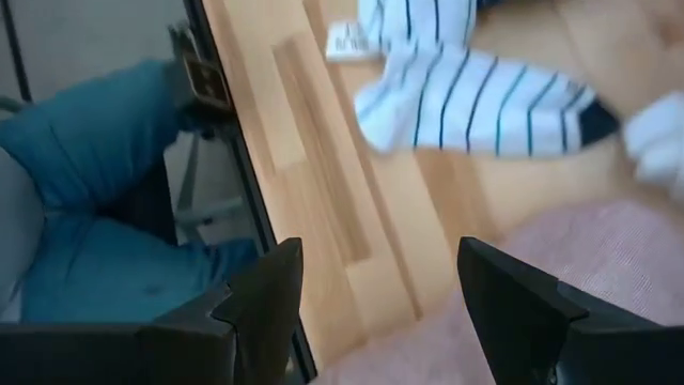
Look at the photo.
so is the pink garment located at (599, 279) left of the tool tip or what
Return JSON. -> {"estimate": false}
